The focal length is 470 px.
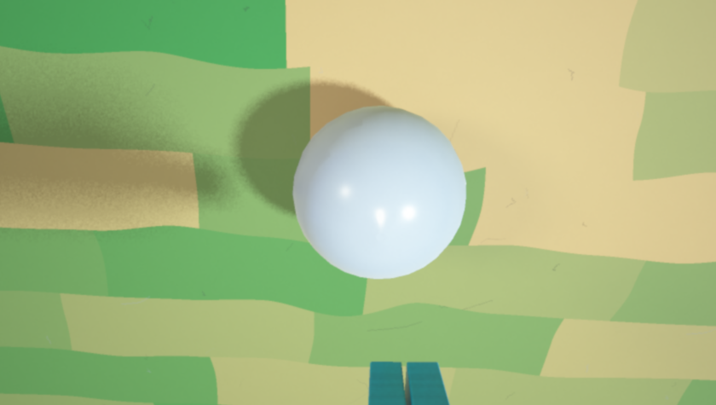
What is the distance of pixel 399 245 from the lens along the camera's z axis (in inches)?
5.23

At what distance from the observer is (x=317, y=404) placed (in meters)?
0.245

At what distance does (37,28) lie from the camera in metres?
0.161

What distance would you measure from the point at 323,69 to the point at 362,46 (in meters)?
0.016

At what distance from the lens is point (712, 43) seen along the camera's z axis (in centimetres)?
16.0

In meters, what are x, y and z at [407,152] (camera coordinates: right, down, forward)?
(0.014, -0.014, 0.131)

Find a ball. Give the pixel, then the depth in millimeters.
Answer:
(379, 192), 128 millimeters

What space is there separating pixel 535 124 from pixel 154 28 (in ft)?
0.459

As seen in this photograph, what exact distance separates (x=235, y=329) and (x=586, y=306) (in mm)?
163

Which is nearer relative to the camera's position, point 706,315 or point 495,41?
point 495,41

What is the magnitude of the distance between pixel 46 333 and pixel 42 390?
0.136ft

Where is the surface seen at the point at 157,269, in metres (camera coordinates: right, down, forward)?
(-0.089, 0.029, 0.207)

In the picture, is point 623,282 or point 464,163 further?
point 623,282

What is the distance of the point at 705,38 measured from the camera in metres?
0.159

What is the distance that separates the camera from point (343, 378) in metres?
0.236

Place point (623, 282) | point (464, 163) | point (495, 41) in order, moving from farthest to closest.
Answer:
point (623, 282) > point (464, 163) > point (495, 41)

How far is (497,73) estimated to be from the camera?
0.543ft

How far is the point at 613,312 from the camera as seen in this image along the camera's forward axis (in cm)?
21.4
